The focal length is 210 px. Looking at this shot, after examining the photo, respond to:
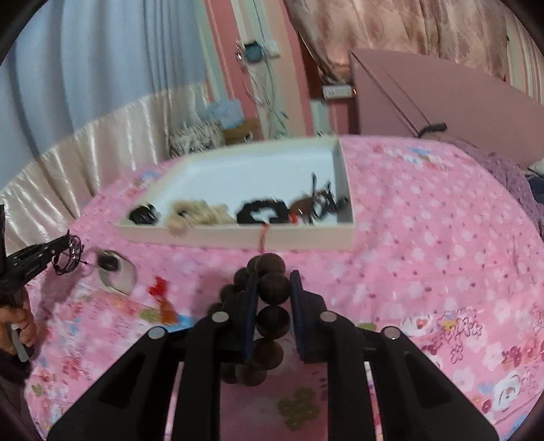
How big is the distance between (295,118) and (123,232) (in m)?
0.999

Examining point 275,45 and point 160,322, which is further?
point 275,45

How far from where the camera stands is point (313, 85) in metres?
0.892

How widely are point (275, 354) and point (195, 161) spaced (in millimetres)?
432

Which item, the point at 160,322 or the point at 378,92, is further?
the point at 378,92

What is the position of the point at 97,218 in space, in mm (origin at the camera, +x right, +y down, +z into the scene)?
(-408, -6, 371)

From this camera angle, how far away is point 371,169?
0.938ft

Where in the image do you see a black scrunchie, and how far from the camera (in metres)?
(261, 211), 0.259 metres

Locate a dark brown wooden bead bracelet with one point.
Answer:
(273, 288)

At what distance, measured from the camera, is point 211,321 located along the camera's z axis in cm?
7.1

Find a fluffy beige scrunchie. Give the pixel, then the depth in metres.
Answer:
(195, 213), 0.220 metres

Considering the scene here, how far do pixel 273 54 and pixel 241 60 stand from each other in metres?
0.171

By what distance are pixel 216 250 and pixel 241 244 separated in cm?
3.5

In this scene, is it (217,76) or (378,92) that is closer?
(378,92)

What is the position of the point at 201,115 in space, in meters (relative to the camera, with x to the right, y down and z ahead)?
(-0.392, -0.584, 1.035)

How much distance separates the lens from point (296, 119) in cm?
102.3

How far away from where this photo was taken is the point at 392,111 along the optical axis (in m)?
0.761

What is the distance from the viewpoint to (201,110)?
104.2 cm

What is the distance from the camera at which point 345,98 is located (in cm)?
89.1

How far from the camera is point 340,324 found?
0.070m
